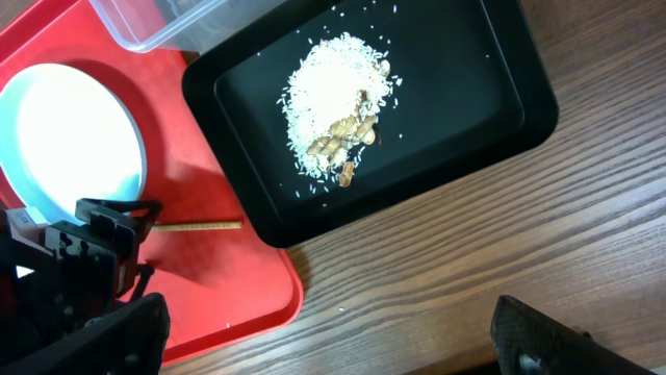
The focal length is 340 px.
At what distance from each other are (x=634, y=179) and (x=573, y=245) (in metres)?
0.07

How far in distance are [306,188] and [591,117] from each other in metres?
0.25

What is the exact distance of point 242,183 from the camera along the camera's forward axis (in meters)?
0.33

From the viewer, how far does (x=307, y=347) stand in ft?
1.26

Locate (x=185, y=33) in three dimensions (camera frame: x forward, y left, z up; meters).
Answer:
(0.241, 0.103, 0.110)

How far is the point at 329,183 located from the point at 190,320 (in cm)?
24.7

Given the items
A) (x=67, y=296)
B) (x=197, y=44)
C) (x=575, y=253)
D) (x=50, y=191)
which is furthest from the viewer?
(x=50, y=191)

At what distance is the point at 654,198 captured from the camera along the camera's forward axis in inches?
11.13

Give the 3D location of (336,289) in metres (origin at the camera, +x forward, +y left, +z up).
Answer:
(0.360, -0.007, -0.109)

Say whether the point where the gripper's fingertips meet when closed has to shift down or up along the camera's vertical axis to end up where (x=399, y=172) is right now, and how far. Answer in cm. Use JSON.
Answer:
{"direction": "up", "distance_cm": 4.9}

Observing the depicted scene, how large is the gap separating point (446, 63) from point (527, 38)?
0.203ft

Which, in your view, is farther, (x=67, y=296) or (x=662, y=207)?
(x=662, y=207)

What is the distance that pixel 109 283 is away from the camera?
26.8 centimetres

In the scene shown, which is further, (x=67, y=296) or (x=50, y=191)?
(x=50, y=191)

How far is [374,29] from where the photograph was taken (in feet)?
0.95

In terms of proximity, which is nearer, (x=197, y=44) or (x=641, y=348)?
(x=197, y=44)

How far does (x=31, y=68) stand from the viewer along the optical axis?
13.60 inches

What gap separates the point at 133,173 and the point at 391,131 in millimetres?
279

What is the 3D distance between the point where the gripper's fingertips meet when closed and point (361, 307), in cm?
28.3

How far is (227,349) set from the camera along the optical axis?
409 mm

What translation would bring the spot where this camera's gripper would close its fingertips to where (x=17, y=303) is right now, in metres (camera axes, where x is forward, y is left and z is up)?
(0.113, 0.193, -0.037)

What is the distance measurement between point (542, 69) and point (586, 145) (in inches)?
3.65

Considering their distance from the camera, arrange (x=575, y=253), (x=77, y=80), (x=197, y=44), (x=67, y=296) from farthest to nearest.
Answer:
(x=77, y=80), (x=575, y=253), (x=197, y=44), (x=67, y=296)

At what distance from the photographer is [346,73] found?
29.8 centimetres

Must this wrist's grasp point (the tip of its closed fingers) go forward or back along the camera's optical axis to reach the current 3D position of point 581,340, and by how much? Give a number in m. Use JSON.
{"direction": "back", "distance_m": 0.028}

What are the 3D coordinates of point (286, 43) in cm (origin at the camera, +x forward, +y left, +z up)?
(30.5, 3.9, 13.0)

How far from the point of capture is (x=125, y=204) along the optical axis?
325 millimetres
